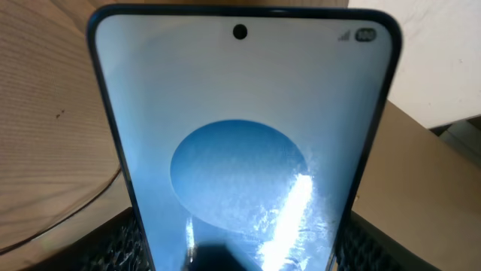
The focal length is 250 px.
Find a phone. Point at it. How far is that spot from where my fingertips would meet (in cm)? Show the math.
Where the fingertips would meet: pixel (240, 222), depth ≈ 9.5 cm
Phone: pixel (244, 89), depth ≈ 6.5 cm
Forward = object depth − fingertip depth = 6.5 − 9.5 = -3.0 cm
Right of the fingertips ≈ 0.2 cm
Down from the fingertips ≈ -4.6 cm
Total distance = √(forward² + right² + down²) = √((-3.0)² + 0.2² + (-4.6)²) = 5.5 cm
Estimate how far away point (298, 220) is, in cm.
8.2
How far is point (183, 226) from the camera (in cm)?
8.5
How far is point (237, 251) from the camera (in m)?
0.088
